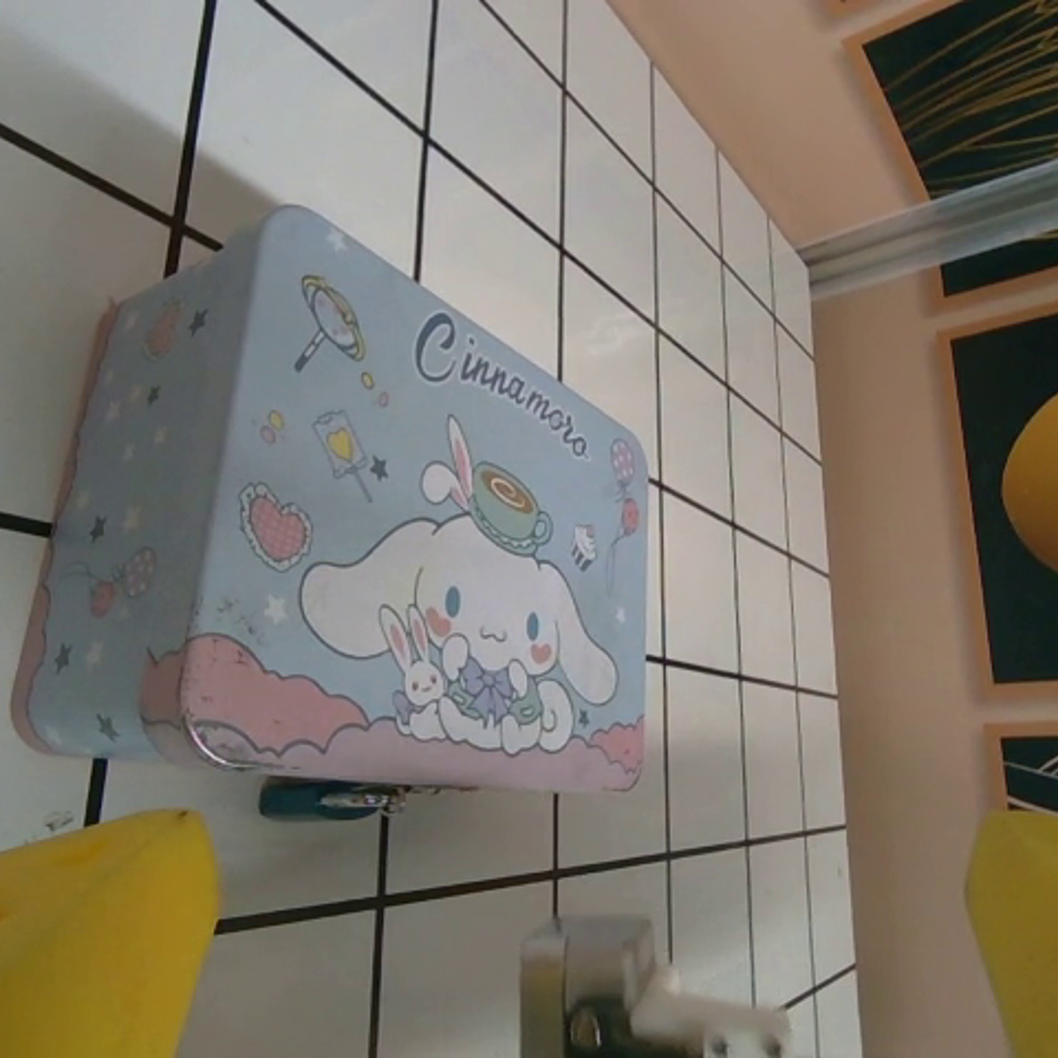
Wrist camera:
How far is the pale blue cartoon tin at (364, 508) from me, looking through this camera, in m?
About 0.207 m.
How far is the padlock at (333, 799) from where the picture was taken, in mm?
It's about 242 mm away.
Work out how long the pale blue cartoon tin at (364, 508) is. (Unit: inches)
That's around 7.1 in.
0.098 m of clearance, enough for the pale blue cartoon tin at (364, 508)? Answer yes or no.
No.
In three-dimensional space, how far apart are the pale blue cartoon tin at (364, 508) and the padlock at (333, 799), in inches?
They're about 3.5 in apart.
